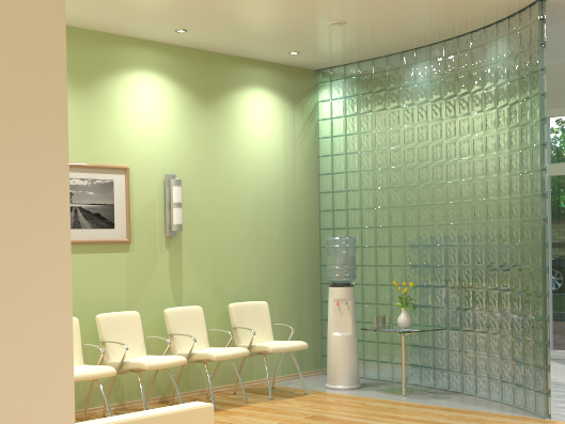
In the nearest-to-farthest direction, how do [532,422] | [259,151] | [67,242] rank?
[67,242] < [532,422] < [259,151]

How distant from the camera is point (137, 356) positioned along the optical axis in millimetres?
8212

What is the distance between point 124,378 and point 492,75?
4249 mm

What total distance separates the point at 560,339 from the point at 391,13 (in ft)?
17.2

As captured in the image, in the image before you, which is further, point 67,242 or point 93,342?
point 93,342

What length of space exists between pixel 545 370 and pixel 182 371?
3.12 m

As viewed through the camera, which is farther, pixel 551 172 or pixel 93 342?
pixel 551 172

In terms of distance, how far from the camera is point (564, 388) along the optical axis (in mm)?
9188

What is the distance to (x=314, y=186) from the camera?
10.5 metres

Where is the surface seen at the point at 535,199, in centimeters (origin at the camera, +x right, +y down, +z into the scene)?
(205, -10, 779)

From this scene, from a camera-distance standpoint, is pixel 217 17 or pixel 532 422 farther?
pixel 217 17

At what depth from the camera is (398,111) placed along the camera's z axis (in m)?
9.70

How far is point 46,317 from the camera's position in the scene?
10.1ft

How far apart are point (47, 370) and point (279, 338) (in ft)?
22.8

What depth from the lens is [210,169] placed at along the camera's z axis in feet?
30.5

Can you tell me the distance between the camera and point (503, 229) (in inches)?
329

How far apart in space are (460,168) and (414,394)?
2172 mm

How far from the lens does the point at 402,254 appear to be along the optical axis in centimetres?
963

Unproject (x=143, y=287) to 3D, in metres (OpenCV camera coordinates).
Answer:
(-1.27, 0.69, 8.61)

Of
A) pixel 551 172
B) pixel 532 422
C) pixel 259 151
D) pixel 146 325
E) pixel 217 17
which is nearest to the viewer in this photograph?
pixel 532 422

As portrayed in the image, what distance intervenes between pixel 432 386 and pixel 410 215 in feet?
5.59

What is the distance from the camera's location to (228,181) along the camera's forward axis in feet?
31.1

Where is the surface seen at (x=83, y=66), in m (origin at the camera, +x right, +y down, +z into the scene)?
(-1.72, -1.26, 8.23)
